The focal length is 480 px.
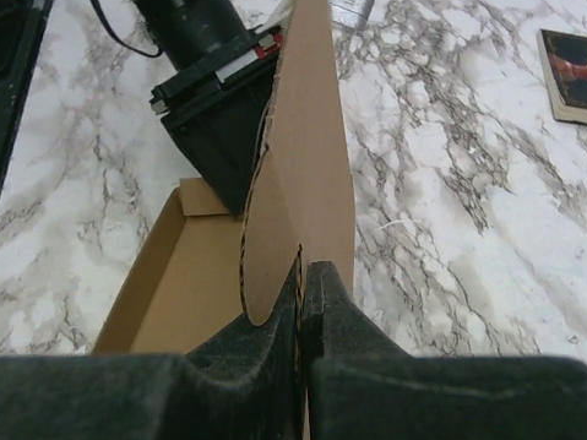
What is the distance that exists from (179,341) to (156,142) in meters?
0.205

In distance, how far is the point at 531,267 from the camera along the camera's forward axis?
0.370 metres

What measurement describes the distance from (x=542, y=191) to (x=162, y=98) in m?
0.325

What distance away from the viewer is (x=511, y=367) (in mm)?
33

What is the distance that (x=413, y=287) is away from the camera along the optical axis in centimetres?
35.7

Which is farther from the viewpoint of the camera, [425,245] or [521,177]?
[521,177]

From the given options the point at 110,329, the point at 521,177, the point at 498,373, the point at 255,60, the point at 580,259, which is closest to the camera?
the point at 498,373

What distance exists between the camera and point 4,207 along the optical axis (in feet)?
1.256

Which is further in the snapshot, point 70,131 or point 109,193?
point 70,131

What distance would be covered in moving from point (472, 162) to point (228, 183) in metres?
0.226

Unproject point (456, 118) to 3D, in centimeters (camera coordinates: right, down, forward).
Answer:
(15.9, -9.9, 45.8)

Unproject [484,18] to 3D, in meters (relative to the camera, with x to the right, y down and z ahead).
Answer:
(0.228, -0.240, 0.552)

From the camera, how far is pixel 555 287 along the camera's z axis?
0.361 metres

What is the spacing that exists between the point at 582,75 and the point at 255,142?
1.245 ft

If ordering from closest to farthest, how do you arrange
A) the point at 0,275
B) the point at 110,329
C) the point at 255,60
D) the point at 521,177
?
the point at 110,329
the point at 255,60
the point at 0,275
the point at 521,177

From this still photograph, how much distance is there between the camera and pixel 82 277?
35.3cm

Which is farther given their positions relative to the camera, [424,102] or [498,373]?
[424,102]

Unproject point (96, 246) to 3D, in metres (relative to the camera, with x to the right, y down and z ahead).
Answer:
(-0.145, 0.020, 0.367)

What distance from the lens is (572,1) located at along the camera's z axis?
586mm

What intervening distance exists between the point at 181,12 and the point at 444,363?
31.7 centimetres

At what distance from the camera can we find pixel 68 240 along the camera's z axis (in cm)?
36.9

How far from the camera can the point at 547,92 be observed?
48.6cm

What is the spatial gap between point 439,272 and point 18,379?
356mm
